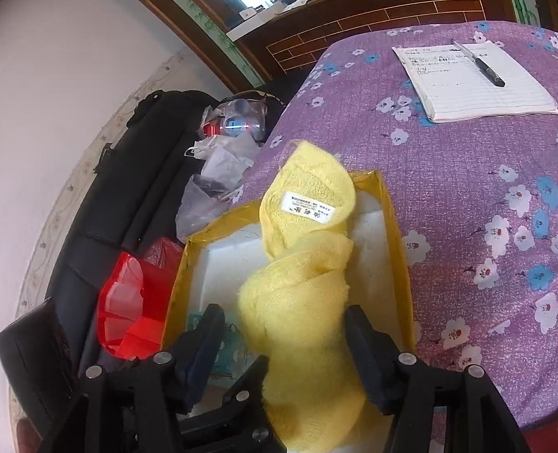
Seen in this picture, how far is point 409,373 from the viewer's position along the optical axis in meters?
0.063

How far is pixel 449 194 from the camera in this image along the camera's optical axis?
154mm

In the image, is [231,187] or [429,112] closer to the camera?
[429,112]

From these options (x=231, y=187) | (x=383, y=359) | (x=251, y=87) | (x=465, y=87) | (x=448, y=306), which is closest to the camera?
(x=383, y=359)

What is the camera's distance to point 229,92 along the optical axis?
4.684 feet

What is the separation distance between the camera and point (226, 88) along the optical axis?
1417 mm

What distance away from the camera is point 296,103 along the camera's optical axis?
1.097 feet

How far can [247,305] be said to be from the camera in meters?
0.128

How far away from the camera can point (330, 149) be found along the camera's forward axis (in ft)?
0.805

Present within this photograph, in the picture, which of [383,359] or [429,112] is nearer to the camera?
[383,359]

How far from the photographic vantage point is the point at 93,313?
2.360 ft

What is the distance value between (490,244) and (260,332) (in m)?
0.153

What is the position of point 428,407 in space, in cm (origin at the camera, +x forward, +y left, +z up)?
(4.7, -4.3, -5.1)

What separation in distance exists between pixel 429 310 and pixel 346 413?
79mm

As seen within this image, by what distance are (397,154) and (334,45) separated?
37.2cm

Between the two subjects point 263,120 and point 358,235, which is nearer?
point 358,235

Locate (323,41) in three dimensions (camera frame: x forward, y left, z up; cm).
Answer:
(81.9, -17.9, 77.9)

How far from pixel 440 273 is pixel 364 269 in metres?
0.054

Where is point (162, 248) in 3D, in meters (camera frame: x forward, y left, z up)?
(0.740, 0.376, -0.067)

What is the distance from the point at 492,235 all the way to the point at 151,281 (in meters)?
0.525

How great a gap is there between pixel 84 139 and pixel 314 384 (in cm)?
134.0

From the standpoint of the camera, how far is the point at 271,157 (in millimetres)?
290

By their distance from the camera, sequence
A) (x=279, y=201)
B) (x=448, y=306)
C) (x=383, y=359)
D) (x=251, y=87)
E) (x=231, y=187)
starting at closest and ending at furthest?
(x=383, y=359), (x=448, y=306), (x=279, y=201), (x=231, y=187), (x=251, y=87)
